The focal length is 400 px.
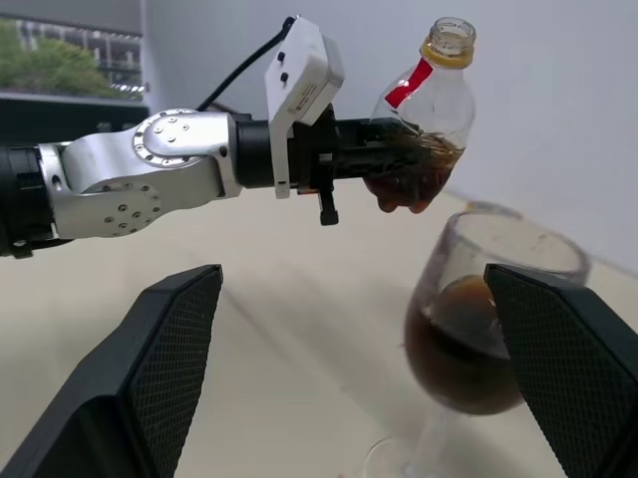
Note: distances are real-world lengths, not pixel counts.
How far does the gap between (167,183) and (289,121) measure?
85 millimetres

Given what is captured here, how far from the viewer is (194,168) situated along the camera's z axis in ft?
0.79

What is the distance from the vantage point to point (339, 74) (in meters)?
0.20

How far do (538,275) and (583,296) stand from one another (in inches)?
0.55

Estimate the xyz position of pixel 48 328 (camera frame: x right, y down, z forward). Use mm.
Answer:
(-209, 70, 300)

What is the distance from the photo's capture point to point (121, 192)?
0.23m

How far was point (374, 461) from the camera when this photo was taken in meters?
0.24

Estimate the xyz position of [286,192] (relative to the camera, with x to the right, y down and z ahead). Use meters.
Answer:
(-0.020, -0.032, 0.270)

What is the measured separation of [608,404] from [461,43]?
0.21 metres

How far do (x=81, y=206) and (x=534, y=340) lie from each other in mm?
236

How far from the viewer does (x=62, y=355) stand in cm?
28.0

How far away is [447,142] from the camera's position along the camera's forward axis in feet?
0.88

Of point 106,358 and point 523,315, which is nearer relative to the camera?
point 106,358

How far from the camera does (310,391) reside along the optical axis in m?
0.29

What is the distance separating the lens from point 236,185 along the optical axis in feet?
0.87

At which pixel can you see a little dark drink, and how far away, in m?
(414, 179), 0.291 m

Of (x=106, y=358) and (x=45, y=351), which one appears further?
(x=45, y=351)

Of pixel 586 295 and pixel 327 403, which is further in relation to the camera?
pixel 327 403
